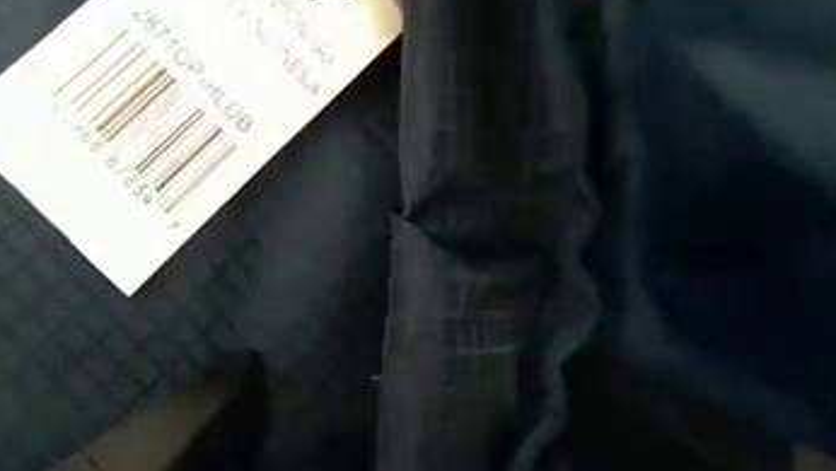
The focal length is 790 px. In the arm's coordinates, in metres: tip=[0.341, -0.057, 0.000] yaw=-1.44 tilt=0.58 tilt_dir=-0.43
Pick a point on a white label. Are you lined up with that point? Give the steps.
White label: pixel (151, 105)
Spot straight below the gripper: (418, 391)
Error right in the picture ≈ -0.038 m
Error up in the picture ≈ 0.036 m
Picture right, in the arm's axes = (cos(yaw), sin(yaw)) = (cos(-1.44), sin(-1.44)) = (0.130, -0.991)
Picture up, in the arm's axes = (-sin(yaw), cos(yaw)) = (0.991, 0.130)
Move = error right × picture right + error up × picture up = -0.038 × (0.130, -0.991) + 0.036 × (0.991, 0.130) = (0.031, 0.042) m
Target = tip + move = (0.341, -0.057) + (0.031, 0.042) = (0.372, -0.015) m
Distance to move = √(0.031² + 0.042²) = 0.052 m
Lined up (within 0.02 m)? 0.052 ≥ 0.02, so no
